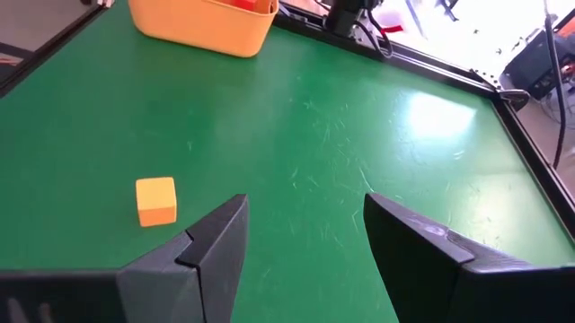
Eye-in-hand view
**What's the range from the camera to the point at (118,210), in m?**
The depth is 0.250 m.

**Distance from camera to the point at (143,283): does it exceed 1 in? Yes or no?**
Yes

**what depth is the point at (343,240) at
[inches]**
Close to 11.7 in.

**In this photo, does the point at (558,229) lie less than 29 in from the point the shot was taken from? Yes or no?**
Yes

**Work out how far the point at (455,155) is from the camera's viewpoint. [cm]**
45.1 cm, roughly.

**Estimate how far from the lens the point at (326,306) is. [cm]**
Looks like 25.1 cm.

